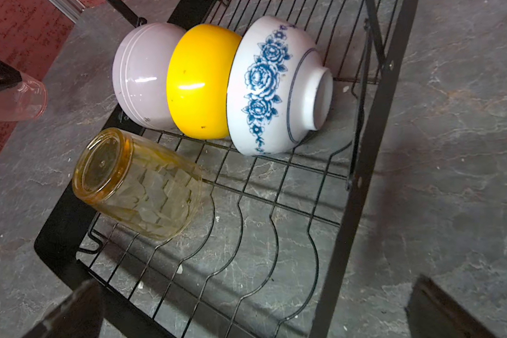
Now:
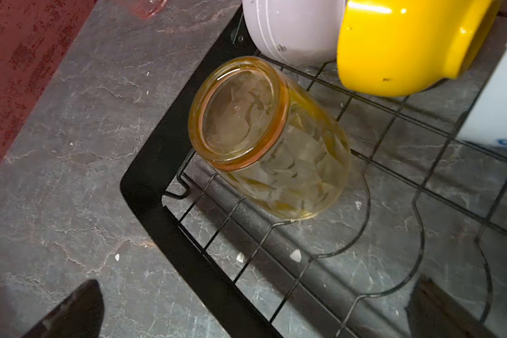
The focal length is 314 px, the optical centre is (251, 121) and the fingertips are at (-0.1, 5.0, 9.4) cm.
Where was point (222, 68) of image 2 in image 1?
[94, 139]
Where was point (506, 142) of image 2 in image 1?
[260, 150]
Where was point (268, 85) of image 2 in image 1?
[118, 143]
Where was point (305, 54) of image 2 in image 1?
[165, 120]
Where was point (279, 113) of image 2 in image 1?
[125, 158]
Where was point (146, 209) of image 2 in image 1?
[62, 264]
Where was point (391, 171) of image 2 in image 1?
[227, 187]
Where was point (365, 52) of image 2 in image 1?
[185, 113]
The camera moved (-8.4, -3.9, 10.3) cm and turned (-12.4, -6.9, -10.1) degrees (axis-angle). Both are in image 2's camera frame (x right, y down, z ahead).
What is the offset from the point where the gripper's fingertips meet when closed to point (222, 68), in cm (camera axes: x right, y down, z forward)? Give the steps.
Same point in image 1: (94, 139)
Lens distortion: small
With the camera's turn undone = (94, 139) rotated by (12.4, 6.9, 10.1) degrees = (141, 48)
Shift in x = 141 - 222 = -81 px
Pixels from centre = 141 - 251 = -110 px
Depth = (focal length · move right - pixels from centre · move ahead) / shift = (314 · (-8.4) - (-110) · 10.3) / (-81) = (-2637.6 - (-1133)) / (-81) = -1504.6 / (-81) = 18.6 cm
Right of the camera = (x - centre x) · depth / focal length = (222 - 251) · 18.6 / 314 = -1.7 cm
Down from the camera = (y - centre y) · depth / focal length = (68 - 121) · 18.6 / 314 = -3.1 cm
Offset = (right, down, depth) - fingertips = (-1.7, -3.1, 18.6) - (-0.1, 5.0, 9.4) = (-1.6, -8.1, 9.2) cm
Between the fingers? no
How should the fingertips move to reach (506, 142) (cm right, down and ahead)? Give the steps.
Same point in image 1: (260, 150)
Lens distortion: small
With the camera's turn undone = (260, 150) rotated by (12.4, 6.9, 10.1) degrees = (299, 87)
Shift in x = 299 - 506 = -207 px
Pixels from centre = 299 - 251 = 48 px
Depth = (focal length · move right - pixels from centre · move ahead) / shift = (314 · (-8.4) - 48 · 10.3) / (-207) = (-2637.6 - 494.4) / (-207) = -3132 / (-207) = 15.1 cm
Right of the camera = (x - centre x) · depth / focal length = (506 - 251) · 15.1 / 314 = 12.3 cm
Down from the camera = (y - centre y) · depth / focal length = (142 - 121) · 15.1 / 314 = 1.0 cm
Offset = (right, down, depth) - fingertips = (12.3, 1.0, 15.1) - (-0.1, 5.0, 9.4) = (12.4, -4.0, 5.7) cm
Between the fingers? no
